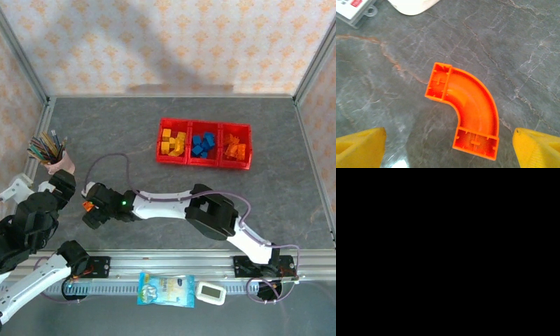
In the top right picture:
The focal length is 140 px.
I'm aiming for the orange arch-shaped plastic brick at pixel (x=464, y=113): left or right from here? right
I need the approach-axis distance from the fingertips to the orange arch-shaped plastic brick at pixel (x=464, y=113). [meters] ~0.023 m
